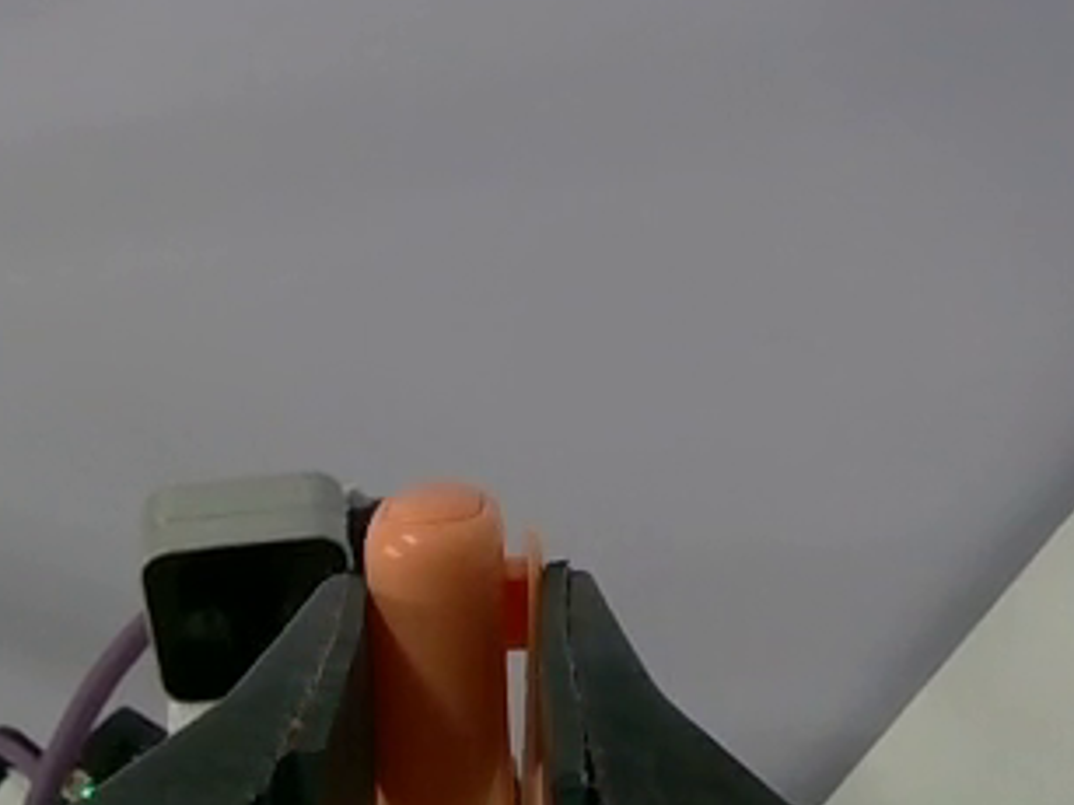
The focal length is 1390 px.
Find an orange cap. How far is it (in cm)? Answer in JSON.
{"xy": [432, 537], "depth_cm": 13.5}
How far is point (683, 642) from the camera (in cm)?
76.9
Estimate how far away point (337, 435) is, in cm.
73.5
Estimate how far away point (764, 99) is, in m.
0.702
